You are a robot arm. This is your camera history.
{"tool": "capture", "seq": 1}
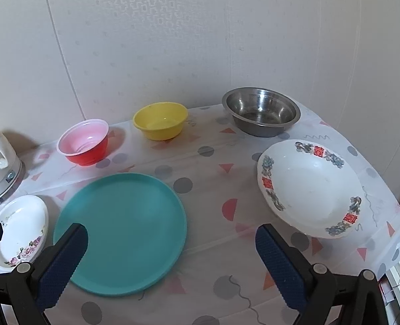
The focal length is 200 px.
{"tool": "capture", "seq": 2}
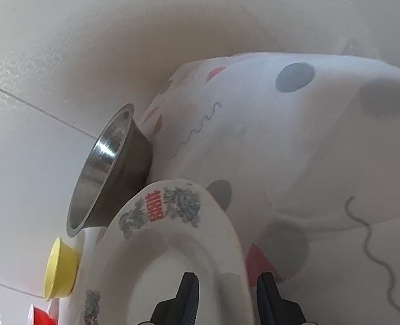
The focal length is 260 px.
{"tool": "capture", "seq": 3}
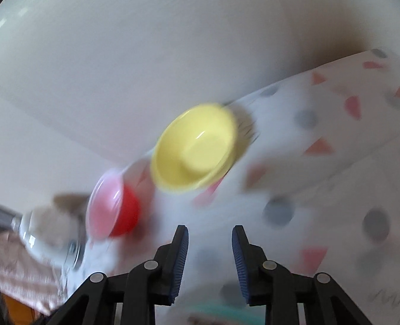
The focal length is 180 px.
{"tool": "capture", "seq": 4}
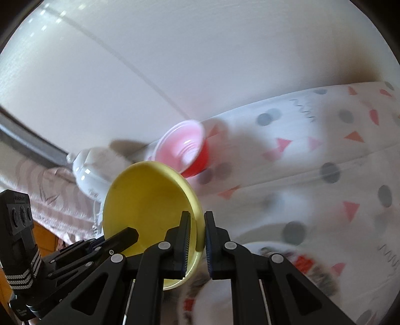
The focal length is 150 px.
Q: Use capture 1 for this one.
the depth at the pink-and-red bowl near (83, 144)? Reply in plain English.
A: Somewhere near 15.6 inches.
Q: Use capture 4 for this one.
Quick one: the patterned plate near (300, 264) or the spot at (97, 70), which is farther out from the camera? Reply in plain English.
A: The spot at (97, 70) is the farther one.
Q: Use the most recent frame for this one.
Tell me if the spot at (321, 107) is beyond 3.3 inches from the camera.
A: Yes
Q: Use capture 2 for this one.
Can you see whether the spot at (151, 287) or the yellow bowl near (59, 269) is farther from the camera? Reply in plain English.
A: It's the yellow bowl near (59, 269).
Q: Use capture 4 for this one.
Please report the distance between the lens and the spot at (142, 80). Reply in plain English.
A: Looks like 9.4 inches.
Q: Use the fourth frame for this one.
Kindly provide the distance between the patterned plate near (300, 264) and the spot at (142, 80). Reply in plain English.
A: About 14.8 inches.
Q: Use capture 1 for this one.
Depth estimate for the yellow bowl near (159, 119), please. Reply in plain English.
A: I'd say 17.7 inches.
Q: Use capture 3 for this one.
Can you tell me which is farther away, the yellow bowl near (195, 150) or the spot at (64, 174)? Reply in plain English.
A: That would be the spot at (64, 174).
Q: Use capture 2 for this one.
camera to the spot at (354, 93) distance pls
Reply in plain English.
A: Roughly 4.7 inches.
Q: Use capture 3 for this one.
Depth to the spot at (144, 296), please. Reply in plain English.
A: Approximately 2.1 inches.
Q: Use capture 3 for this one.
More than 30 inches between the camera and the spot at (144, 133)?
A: No
